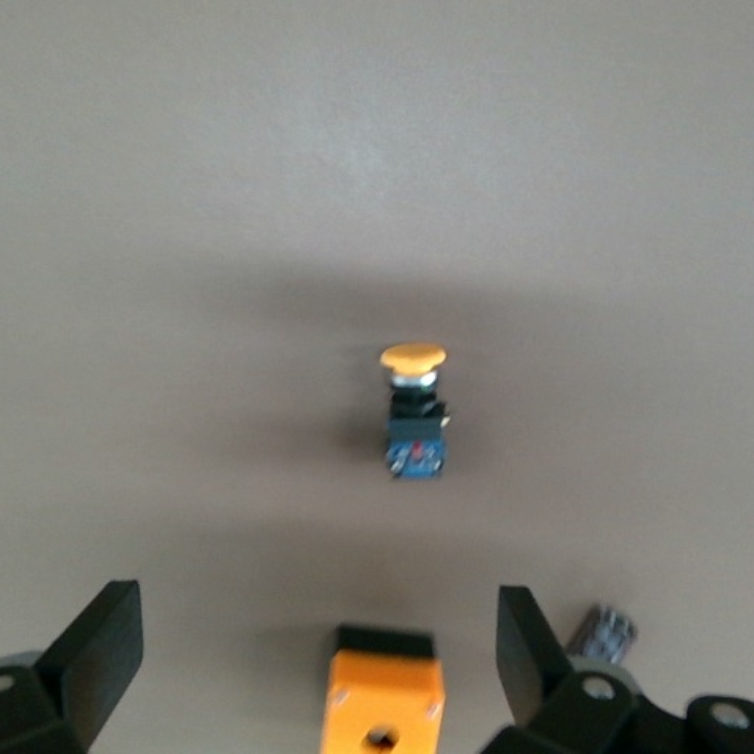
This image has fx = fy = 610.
From the hand camera's perspective, the orange cube located at 387,707 is offset from the gripper centerline by 174 mm down.
With respect to the fingers, the orange cube located at 387,707 is located on the right.
The approach-axis offset between the TCP and the orange cube located at 387,707 is 202 mm.
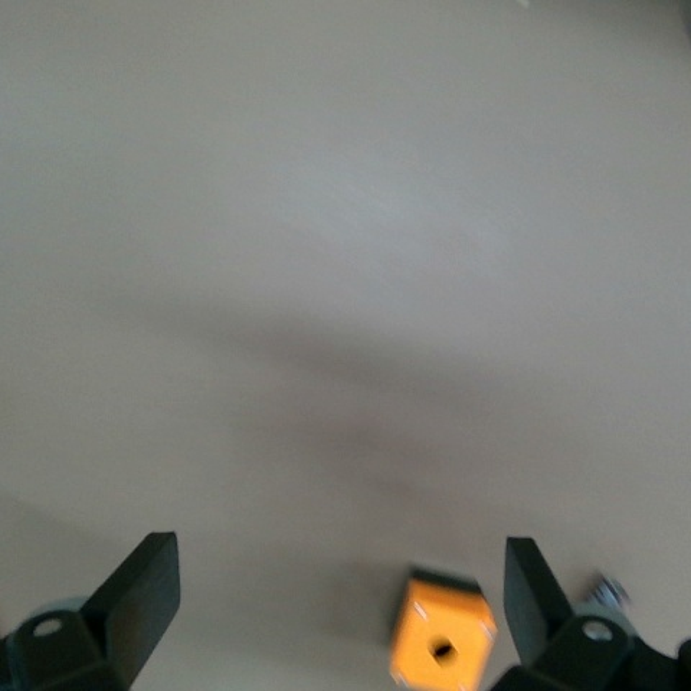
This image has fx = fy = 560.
From the hand camera's perspective, the cube located at 442,648 is offset from the gripper centerline by 244 mm down.
With respect to the fingers, the cube located at 442,648 is located on the right.
The approach-axis offset between the TCP and the cube located at 442,648 is 301 mm.
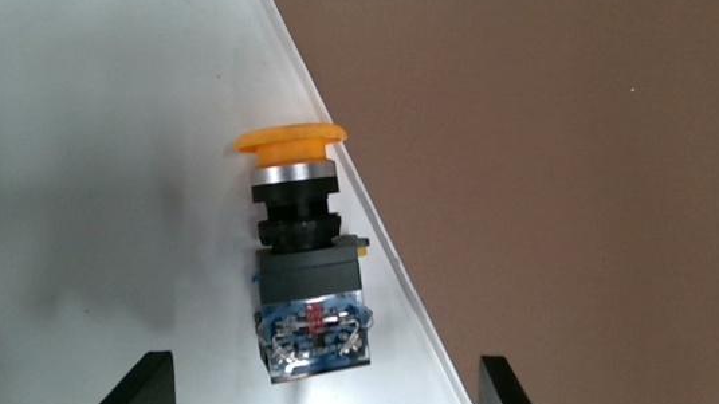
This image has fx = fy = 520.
From the hand camera's perspective, the button located at 302,258 is offset from the gripper centerline by 30 mm up.
With respect to the fingers, the button located at 302,258 is located on the left.
The approach-axis offset between the TCP and the button located at 302,258 is 20 mm.
